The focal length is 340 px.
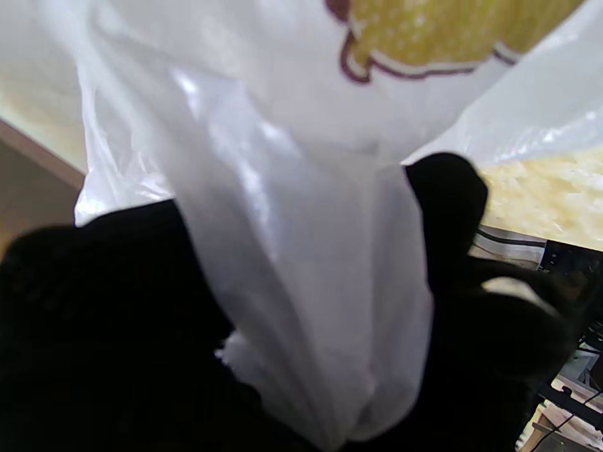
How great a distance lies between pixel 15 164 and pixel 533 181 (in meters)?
0.568

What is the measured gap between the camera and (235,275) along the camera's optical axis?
0.070 metres

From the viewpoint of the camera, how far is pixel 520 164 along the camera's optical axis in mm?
403

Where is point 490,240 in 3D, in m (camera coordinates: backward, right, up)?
(-0.592, 0.308, -0.024)

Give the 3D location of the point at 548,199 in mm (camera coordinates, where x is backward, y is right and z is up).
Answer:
(-422, 282, 30)

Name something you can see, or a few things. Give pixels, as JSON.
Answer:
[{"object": "bunched film", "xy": [311, 295]}]

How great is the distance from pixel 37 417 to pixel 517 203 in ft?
1.737

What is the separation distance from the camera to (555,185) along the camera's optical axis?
1.301ft

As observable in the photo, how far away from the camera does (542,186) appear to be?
1.342ft

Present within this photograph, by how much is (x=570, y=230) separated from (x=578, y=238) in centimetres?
1.4

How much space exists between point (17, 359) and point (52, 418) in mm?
11

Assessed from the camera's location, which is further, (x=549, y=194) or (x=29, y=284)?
(x=549, y=194)

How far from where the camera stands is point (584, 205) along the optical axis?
39.4 cm

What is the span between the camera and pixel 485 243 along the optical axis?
609 mm

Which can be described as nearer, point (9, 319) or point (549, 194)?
point (9, 319)

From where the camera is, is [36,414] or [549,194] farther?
[549,194]

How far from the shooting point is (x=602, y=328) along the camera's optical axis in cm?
94.7

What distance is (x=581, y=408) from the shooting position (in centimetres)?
78.5
